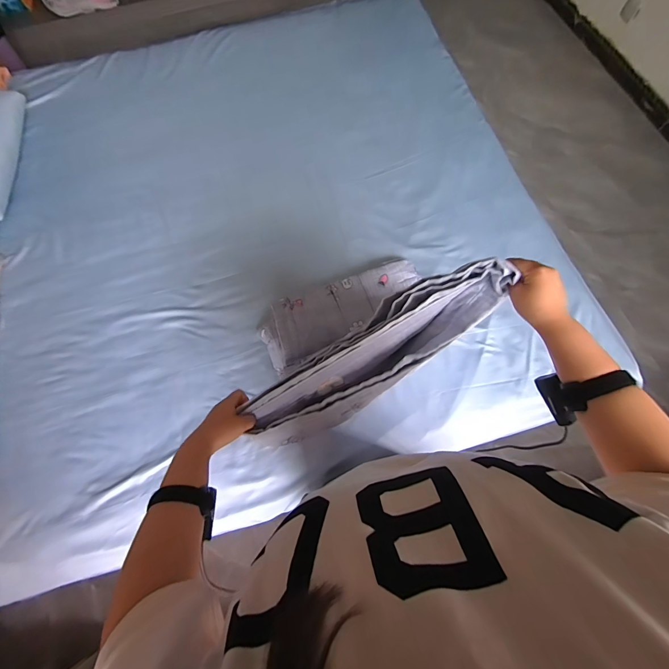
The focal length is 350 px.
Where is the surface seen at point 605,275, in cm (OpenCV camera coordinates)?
(120.2, -26.4, 153.4)

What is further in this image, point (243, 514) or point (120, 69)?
point (120, 69)

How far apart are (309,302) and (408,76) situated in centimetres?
108.7

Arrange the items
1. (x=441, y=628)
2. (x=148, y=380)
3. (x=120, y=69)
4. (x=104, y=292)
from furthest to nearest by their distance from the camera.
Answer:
(x=120, y=69), (x=104, y=292), (x=148, y=380), (x=441, y=628)

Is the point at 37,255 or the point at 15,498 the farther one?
the point at 37,255

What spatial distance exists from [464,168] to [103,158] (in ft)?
4.347

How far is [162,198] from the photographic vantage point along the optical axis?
1209 mm

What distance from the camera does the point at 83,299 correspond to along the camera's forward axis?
109.1 centimetres

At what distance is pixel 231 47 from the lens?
147.3cm

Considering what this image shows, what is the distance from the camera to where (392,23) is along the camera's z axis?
144.7 centimetres

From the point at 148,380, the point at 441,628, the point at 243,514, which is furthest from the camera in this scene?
the point at 148,380

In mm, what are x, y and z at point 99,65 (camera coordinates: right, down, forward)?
(-921, -1055, 1354)

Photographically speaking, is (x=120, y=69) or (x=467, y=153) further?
(x=120, y=69)

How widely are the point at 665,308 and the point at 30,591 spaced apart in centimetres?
225.8

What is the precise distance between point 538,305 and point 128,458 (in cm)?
98.4

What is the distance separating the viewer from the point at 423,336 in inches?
22.16

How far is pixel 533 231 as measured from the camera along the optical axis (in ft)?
3.663

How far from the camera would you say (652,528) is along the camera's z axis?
0.679 feet

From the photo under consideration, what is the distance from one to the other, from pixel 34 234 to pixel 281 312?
91.9cm

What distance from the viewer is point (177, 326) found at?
1043mm

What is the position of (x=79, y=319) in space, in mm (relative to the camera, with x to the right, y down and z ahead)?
(-789, -47, 1070)

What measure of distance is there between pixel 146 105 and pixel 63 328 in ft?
3.154

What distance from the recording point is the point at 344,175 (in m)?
1.246
